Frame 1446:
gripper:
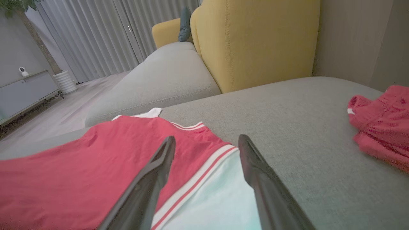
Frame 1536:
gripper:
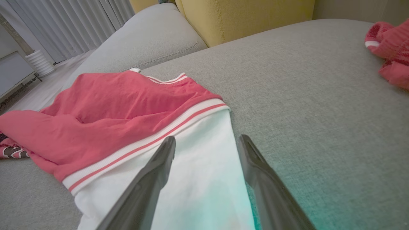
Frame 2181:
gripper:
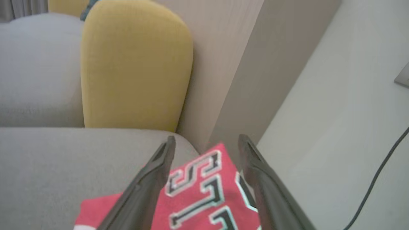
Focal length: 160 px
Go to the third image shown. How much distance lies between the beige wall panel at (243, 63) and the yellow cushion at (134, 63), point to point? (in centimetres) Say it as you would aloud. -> twenty-eight centimetres
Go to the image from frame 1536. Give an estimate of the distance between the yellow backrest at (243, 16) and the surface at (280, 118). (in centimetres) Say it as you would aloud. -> forty centimetres
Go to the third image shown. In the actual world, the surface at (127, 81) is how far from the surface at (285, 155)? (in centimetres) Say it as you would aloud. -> fifty-three centimetres
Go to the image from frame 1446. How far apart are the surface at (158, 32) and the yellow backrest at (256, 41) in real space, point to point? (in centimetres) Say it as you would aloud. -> two hundred forty-five centimetres
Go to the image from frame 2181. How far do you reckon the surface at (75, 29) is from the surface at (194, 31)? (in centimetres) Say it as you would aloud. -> one hundred forty-eight centimetres
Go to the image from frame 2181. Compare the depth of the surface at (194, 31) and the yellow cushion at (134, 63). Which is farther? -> the surface at (194, 31)
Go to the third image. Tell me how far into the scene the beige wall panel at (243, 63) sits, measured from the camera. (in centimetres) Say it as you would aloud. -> thirty-six centimetres
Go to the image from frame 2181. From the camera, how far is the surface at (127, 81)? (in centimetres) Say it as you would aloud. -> forty-three centimetres
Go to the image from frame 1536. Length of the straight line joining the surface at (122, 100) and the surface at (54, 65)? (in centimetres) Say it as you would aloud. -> four hundred thirty-six centimetres
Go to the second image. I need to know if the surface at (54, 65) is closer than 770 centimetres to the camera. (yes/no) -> yes
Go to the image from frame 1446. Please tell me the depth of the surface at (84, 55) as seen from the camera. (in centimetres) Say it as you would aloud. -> three hundred twenty-two centimetres
